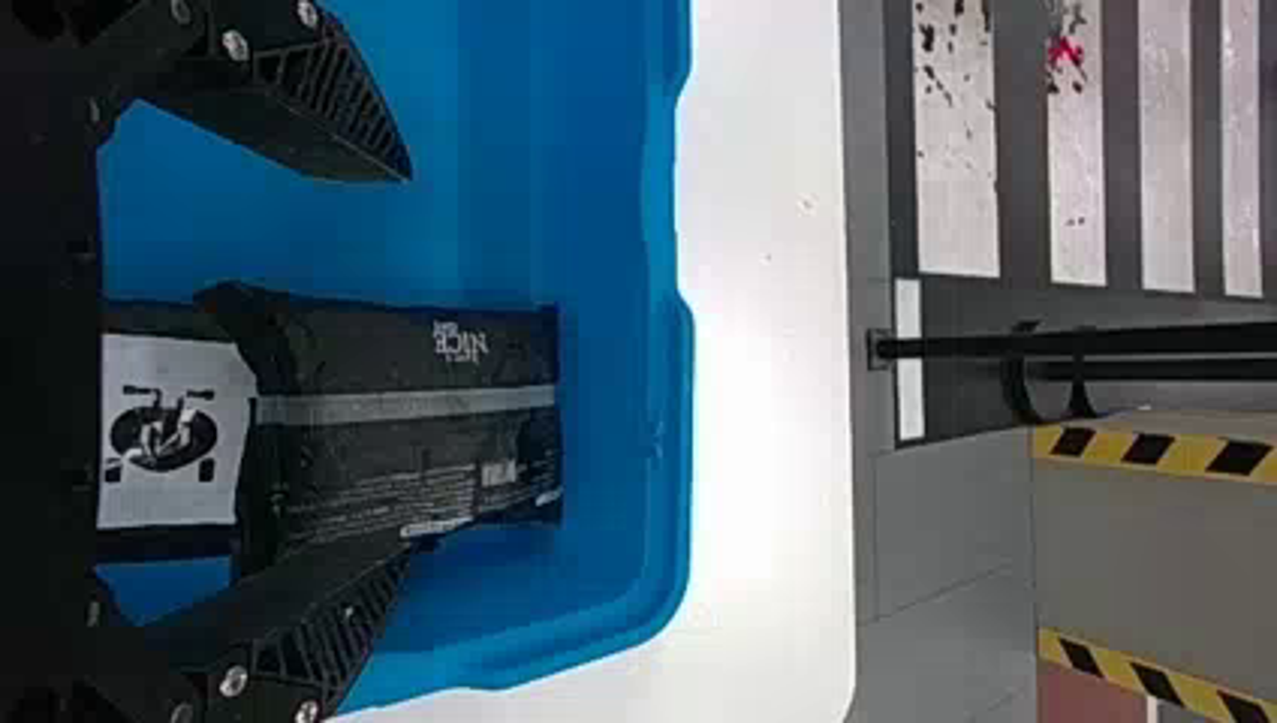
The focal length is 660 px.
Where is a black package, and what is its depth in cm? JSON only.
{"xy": [405, 444], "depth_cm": 19.7}
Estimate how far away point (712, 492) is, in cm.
33.8
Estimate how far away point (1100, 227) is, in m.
2.331
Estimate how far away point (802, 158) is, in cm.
37.9
